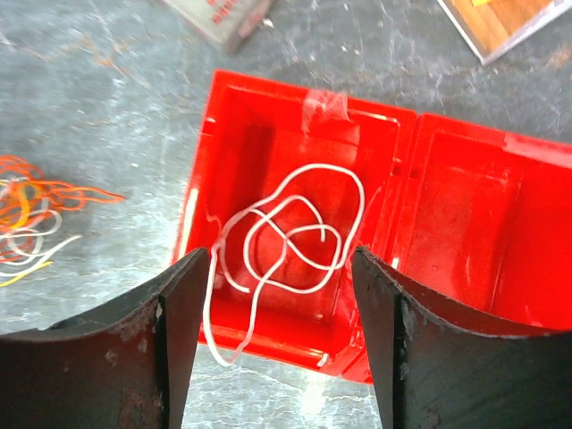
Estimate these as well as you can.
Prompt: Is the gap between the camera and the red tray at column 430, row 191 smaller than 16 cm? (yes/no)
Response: no

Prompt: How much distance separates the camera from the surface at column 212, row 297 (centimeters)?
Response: 27.4 cm

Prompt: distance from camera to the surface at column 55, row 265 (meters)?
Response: 0.285 m

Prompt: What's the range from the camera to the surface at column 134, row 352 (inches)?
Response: 3.0 in

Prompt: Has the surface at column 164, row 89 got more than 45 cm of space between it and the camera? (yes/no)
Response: no

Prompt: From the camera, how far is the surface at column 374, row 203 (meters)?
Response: 0.214 m

